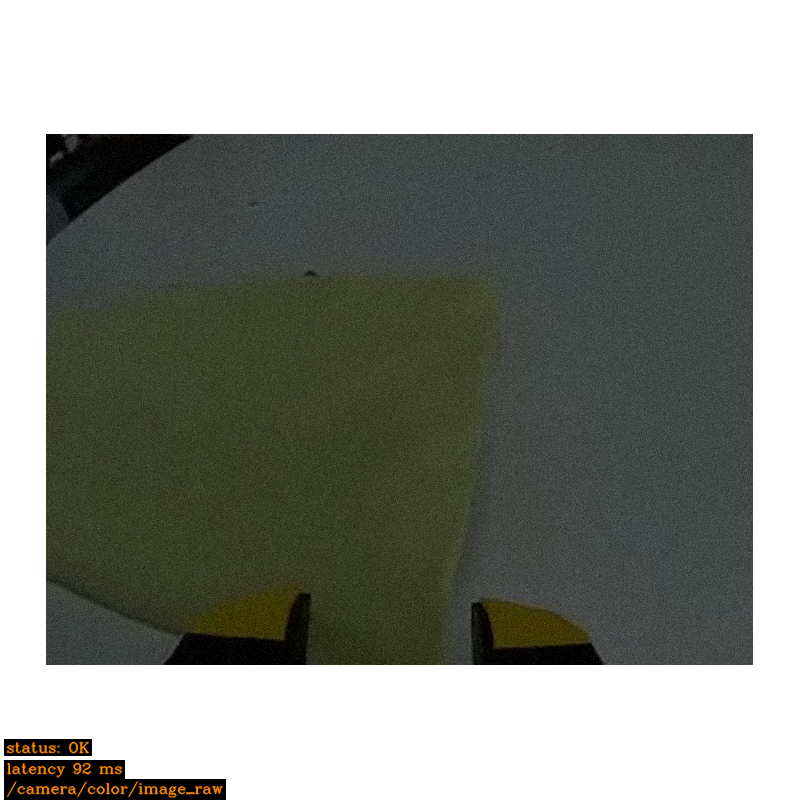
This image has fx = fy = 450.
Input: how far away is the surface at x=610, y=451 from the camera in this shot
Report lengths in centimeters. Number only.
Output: 16.9
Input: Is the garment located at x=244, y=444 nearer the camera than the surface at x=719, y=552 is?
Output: Nope.
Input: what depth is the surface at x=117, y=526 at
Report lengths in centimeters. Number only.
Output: 17.4
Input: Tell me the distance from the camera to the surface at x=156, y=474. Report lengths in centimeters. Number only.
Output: 19.2
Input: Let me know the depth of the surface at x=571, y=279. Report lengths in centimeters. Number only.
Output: 25.0
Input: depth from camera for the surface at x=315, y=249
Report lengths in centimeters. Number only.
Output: 31.9
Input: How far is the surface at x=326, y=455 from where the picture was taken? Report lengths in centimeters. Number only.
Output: 18.4
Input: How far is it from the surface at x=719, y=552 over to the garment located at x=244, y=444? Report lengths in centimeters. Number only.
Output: 20.2
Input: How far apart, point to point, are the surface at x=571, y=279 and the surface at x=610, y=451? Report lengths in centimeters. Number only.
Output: 12.3
